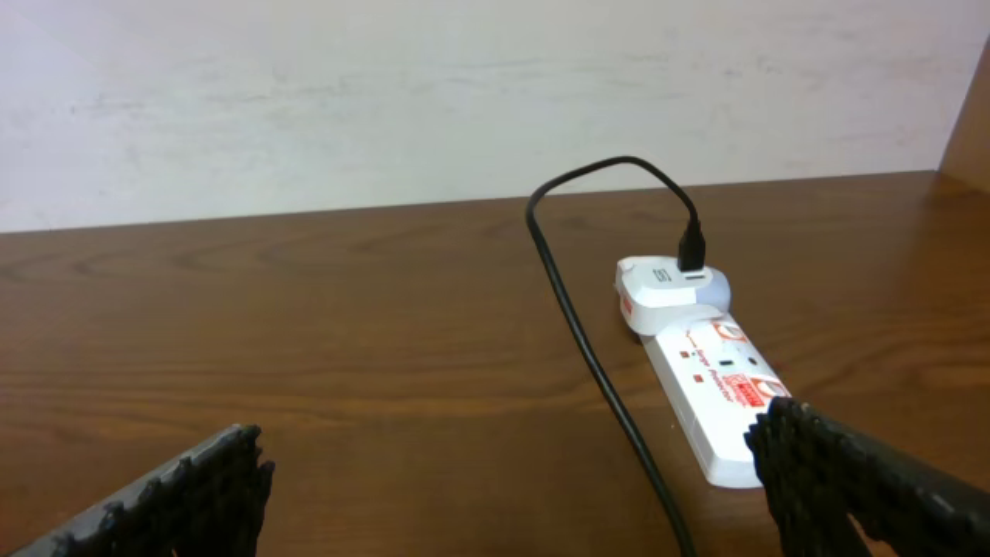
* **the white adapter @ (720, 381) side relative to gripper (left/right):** Right
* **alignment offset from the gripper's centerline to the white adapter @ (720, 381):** Right: 13.7 cm, down: 11.1 cm
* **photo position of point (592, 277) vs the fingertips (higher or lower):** Higher
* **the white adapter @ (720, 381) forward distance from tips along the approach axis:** 17.7 cm
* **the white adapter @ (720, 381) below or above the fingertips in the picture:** Above
